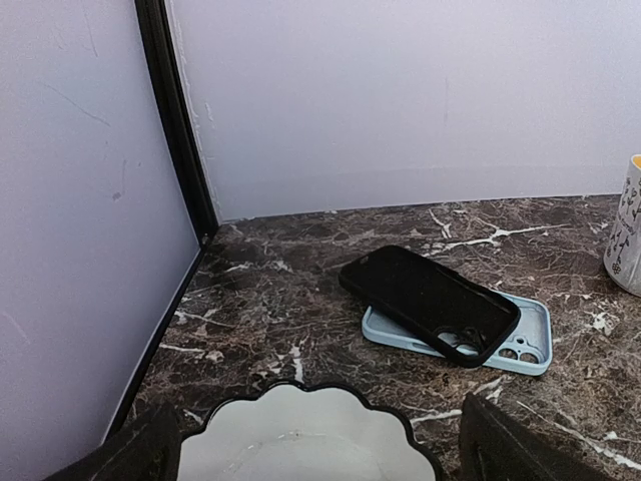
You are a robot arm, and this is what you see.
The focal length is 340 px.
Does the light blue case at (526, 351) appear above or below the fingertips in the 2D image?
above
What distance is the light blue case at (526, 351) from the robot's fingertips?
20.3 cm
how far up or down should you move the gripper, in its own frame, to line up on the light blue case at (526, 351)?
7.6 cm down
